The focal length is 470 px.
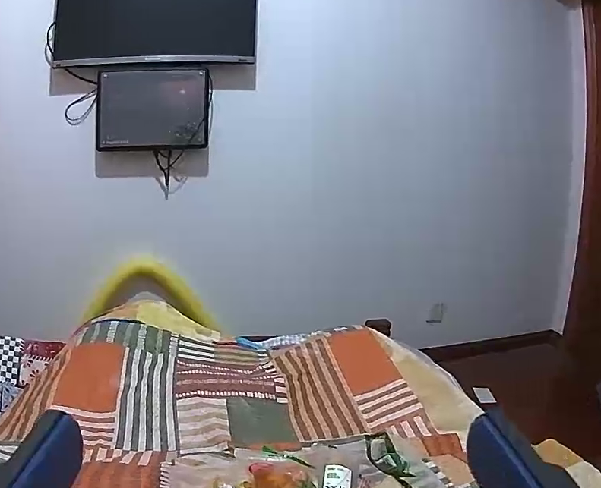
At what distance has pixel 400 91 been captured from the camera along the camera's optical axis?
1836 millimetres

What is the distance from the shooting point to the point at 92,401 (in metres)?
0.704

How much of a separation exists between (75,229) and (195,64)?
73.7cm

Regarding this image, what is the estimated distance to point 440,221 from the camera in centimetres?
200.2

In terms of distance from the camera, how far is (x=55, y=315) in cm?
159.9

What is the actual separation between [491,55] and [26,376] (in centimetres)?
219.4

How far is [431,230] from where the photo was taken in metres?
1.998

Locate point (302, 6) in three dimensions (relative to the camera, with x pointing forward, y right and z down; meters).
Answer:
(1.657, 0.018, -0.930)

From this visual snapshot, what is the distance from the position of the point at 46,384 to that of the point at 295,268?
1.220 m

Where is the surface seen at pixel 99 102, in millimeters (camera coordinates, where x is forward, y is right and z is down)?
(1454, -684, -502)

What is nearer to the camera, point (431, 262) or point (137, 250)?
point (137, 250)

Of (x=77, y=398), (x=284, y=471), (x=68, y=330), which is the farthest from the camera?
(x=68, y=330)

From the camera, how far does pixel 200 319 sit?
5.743ft

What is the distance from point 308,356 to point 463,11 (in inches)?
68.86

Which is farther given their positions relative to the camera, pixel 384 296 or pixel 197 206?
pixel 384 296

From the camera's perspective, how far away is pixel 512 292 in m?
2.217

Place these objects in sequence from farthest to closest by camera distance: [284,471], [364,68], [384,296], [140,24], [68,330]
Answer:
[384,296] > [364,68] > [68,330] > [140,24] > [284,471]

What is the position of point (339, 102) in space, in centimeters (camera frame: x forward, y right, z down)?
(177.1, 15.4, -55.4)

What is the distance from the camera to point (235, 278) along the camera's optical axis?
1.784 meters

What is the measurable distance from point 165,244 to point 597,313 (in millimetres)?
2067

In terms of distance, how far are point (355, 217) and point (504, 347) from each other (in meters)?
1.132

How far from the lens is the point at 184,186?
5.457ft

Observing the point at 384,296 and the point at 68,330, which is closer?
the point at 68,330
